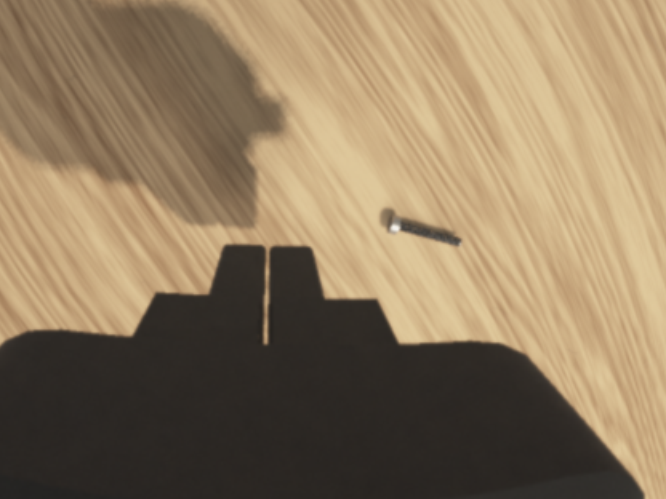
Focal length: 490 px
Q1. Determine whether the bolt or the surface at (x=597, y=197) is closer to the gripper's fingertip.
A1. bolt

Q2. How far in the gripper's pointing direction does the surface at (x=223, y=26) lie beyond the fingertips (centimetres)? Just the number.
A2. 4.6

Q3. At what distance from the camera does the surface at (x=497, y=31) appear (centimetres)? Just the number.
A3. 17.5

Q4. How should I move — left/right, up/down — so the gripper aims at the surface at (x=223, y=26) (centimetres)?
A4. left 1.6 / up 8.2

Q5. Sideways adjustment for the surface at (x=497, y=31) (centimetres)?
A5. right 9.0

